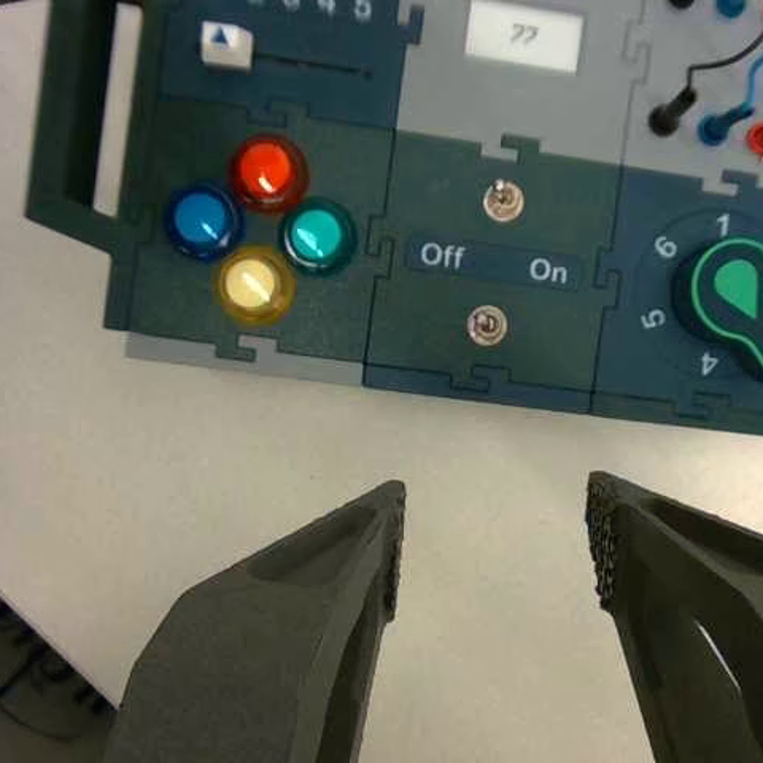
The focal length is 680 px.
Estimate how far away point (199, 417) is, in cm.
34.2
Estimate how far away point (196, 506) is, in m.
0.344
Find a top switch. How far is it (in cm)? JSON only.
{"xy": [226, 40], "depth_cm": 27.1}
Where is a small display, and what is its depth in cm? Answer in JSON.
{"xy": [525, 35], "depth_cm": 29.0}
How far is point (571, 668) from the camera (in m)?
0.356
